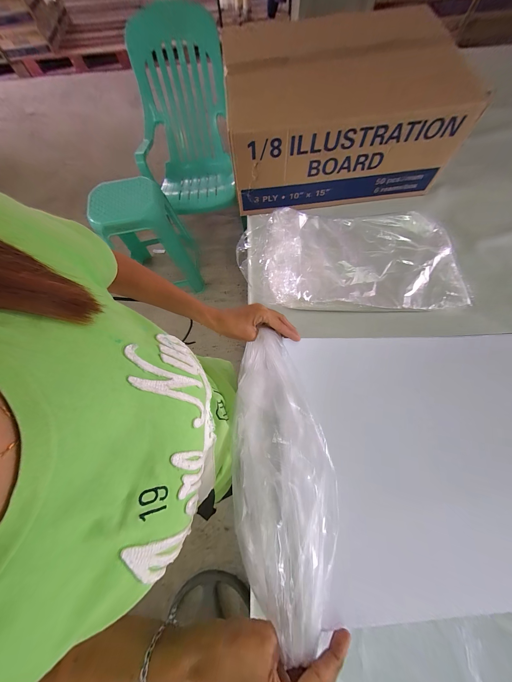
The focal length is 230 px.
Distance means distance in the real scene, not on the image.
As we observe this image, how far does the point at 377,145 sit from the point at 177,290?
0.575 m

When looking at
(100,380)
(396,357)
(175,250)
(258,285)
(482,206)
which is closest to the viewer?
(100,380)

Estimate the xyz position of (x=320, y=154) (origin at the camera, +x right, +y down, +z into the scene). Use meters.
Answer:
(0.150, -0.433, 0.527)

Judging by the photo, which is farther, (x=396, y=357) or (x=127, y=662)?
(x=396, y=357)

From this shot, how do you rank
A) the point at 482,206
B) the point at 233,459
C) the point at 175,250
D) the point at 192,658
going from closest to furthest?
the point at 192,658, the point at 233,459, the point at 482,206, the point at 175,250

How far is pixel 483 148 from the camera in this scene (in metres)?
0.708

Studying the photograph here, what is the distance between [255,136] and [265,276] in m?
0.288

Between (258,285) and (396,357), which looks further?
(258,285)

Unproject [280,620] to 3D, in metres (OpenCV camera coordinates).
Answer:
(0.023, 0.269, 0.217)

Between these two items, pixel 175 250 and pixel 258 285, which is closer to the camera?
pixel 258 285

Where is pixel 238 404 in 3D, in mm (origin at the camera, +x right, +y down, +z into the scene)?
(-27, 97, 349)

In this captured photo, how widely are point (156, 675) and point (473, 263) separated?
0.903 metres

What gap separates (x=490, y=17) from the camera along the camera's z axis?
41.42 inches

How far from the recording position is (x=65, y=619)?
0.141 meters

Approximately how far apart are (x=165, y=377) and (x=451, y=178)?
0.959 m

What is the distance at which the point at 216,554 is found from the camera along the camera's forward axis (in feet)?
3.821

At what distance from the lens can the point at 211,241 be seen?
1886mm

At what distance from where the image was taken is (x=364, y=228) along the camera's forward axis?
615 mm

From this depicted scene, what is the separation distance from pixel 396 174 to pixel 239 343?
3.634ft

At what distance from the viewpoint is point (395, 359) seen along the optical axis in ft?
1.454

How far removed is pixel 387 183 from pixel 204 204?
127.5 cm

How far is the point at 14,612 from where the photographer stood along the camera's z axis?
0.388 feet

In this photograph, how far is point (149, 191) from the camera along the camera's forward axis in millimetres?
1155
